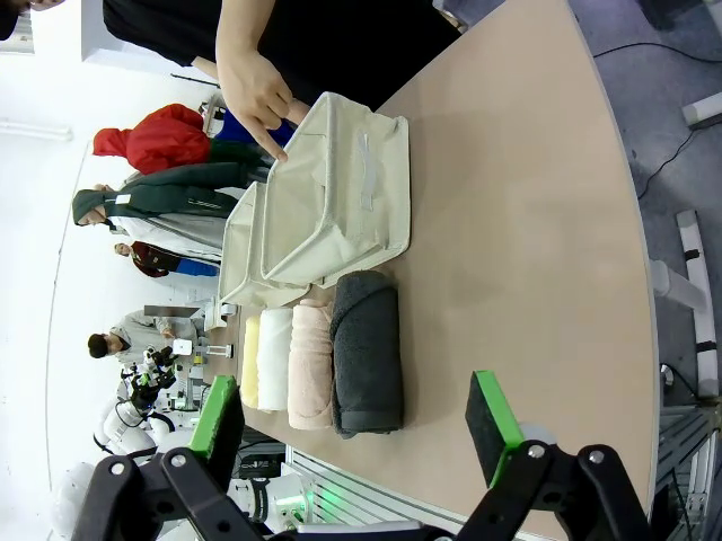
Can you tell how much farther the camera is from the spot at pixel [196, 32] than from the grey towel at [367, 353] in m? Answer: 0.19 m.
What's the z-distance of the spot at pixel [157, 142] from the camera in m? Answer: 2.19 m.
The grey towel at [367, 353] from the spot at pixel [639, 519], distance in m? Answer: 0.43 m.
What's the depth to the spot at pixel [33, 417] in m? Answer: 3.05 m.
